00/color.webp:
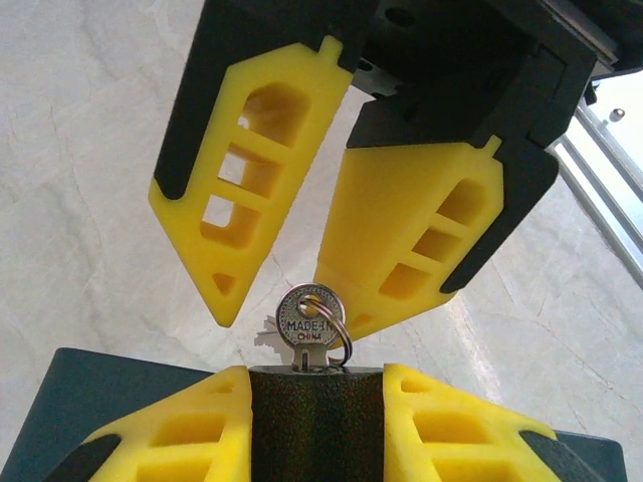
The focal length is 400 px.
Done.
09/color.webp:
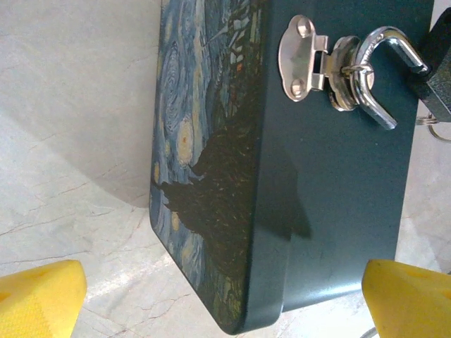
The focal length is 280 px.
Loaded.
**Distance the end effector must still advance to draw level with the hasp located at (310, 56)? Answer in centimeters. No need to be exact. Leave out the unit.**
2

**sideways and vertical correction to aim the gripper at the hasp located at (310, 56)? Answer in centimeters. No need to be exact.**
2 to the right, 7 up

